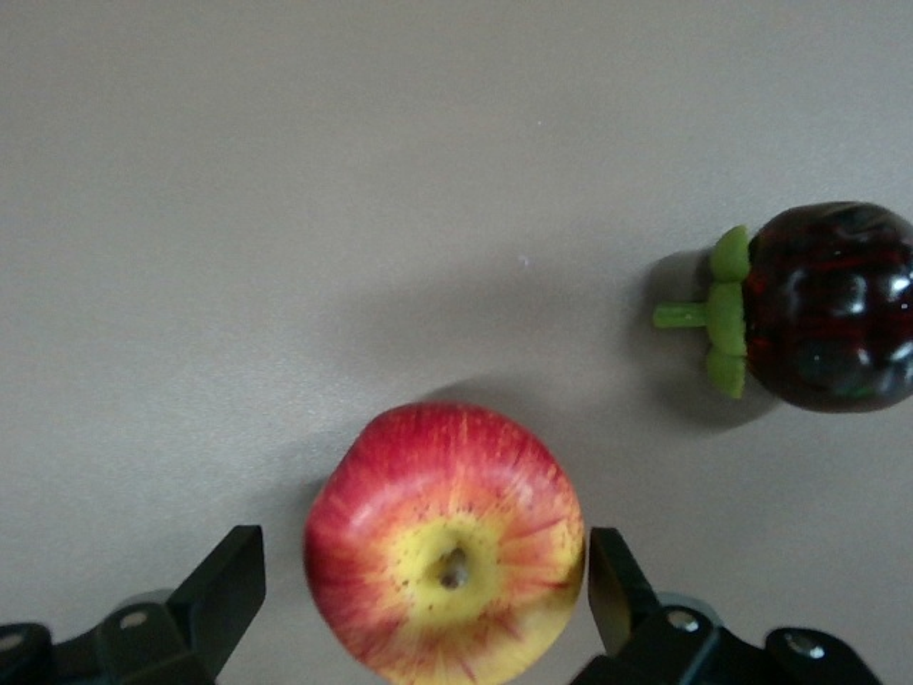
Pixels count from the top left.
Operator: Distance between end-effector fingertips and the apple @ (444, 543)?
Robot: 0.038 meters
